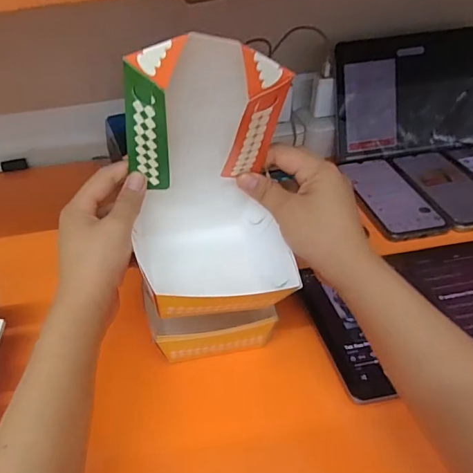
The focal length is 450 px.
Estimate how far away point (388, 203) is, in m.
0.58
